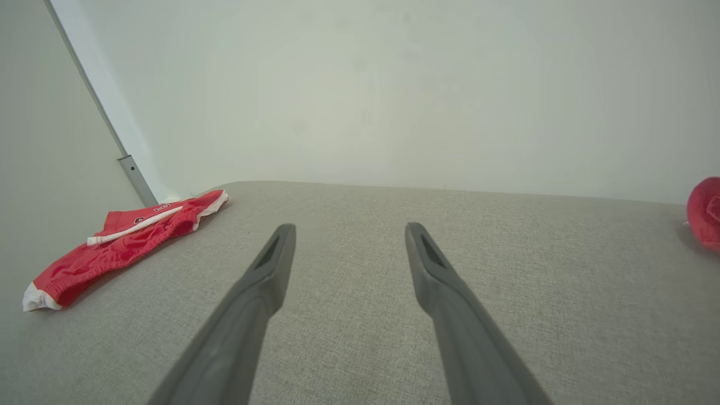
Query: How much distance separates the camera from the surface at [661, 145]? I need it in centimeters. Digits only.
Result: 38.7
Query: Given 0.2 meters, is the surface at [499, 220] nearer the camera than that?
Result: No.
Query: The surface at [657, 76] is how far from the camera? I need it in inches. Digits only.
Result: 14.0
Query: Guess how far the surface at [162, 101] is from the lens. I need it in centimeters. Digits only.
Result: 81.7
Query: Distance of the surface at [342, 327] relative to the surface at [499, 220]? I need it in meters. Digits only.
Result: 0.205
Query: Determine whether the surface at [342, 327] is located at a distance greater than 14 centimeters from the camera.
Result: Yes.
